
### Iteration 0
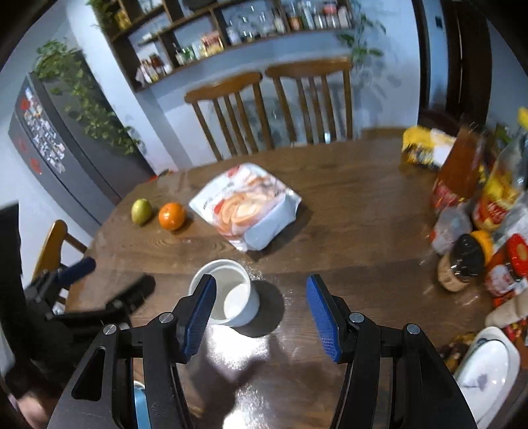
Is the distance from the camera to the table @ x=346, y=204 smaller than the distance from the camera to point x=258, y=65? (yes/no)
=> Yes
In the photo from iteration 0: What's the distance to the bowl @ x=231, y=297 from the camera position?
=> 27.8 centimeters
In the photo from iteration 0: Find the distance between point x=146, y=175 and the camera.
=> 135.0 centimeters

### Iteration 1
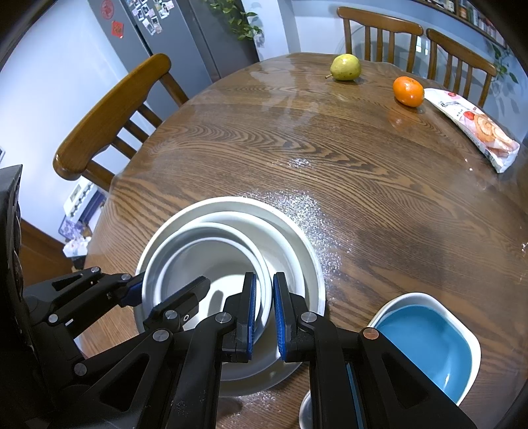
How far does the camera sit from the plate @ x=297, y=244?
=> 12.6 centimeters
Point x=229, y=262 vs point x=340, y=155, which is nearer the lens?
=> Point x=229, y=262
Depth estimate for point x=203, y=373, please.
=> 4.8 centimeters
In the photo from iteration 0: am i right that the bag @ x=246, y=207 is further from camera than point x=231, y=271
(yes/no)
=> Yes
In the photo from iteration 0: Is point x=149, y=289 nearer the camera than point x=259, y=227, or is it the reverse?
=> Point x=149, y=289
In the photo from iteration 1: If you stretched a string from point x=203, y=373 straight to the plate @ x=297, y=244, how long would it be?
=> 9.4 centimeters
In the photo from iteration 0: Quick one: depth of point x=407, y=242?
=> 25.5 centimeters
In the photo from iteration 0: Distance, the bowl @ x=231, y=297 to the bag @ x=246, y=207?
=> 13.7 centimeters
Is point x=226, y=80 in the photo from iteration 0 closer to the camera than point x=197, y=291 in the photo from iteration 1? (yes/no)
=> No
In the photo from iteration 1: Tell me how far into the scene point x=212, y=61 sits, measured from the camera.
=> 81.0 centimeters
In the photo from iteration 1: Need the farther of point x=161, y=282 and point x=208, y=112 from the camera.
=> Point x=208, y=112
